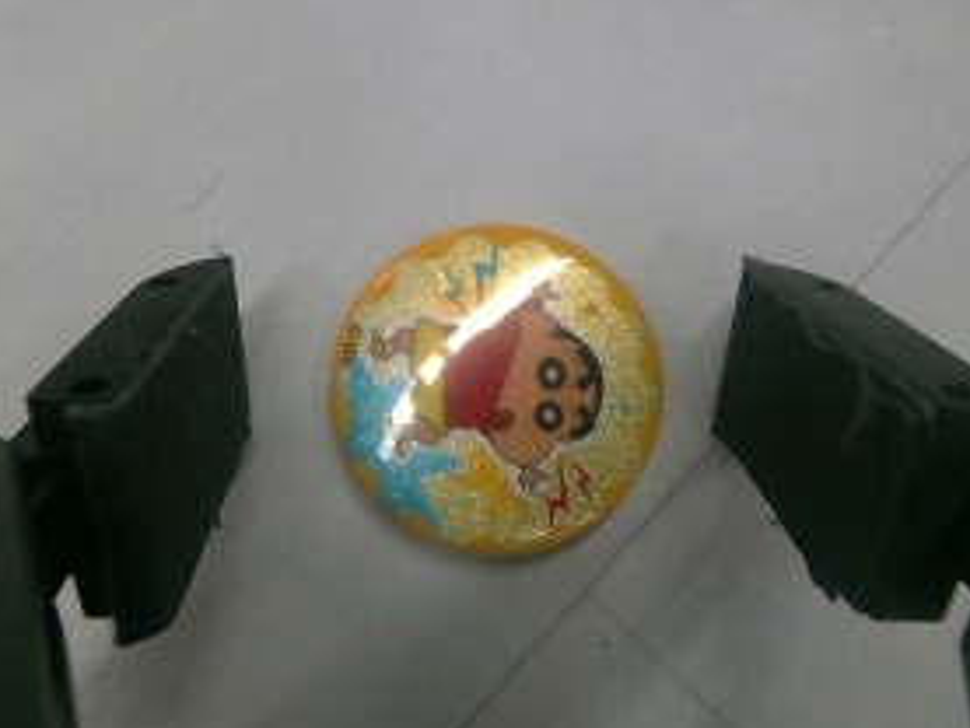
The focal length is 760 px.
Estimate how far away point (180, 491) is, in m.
0.07
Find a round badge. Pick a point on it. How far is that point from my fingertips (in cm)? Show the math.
Where the fingertips would meet: pixel (468, 352), depth ≈ 10.8 cm
Round badge: pixel (492, 358), depth ≈ 9.9 cm
Ahead = object depth − fingertip depth = 9.9 − 10.8 = -0.9 cm
Right of the fingertips ≈ 0.3 cm
Down from the fingertips ≈ 0.1 cm
Total distance = √(ahead² + right² + down²) = √((-0.9)² + 0.3² + 0.1²) = 1.0 cm
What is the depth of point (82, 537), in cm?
6.6
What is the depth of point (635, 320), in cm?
10.0
